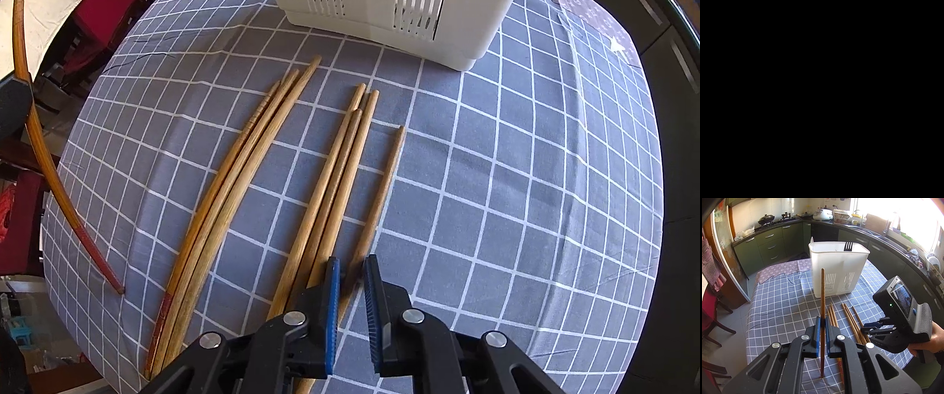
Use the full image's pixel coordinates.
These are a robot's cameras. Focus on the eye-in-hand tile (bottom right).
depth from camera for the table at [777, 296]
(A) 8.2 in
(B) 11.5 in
(B)

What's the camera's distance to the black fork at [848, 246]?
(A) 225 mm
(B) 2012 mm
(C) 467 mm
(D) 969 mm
(A)

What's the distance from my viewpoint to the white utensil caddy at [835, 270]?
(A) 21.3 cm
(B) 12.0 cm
(A)

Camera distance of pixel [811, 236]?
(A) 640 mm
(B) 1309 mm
(B)

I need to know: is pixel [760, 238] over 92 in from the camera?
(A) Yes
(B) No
(B)

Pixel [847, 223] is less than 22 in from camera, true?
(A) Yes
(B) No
(B)

